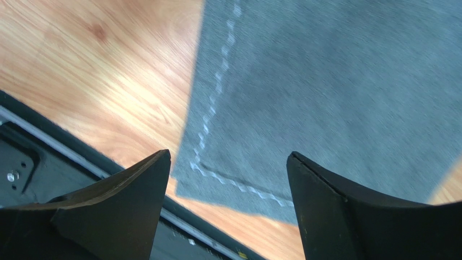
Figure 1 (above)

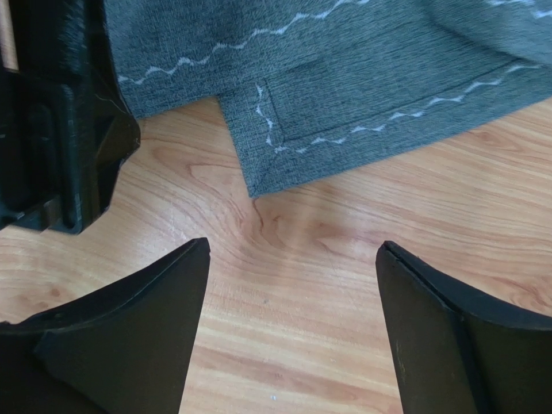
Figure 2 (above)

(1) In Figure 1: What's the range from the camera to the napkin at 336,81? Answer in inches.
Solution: About 8.0 inches.
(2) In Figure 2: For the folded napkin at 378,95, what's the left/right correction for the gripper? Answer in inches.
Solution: Right by 1.9 inches.
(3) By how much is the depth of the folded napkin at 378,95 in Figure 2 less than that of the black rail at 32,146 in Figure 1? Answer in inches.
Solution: 2.1 inches.
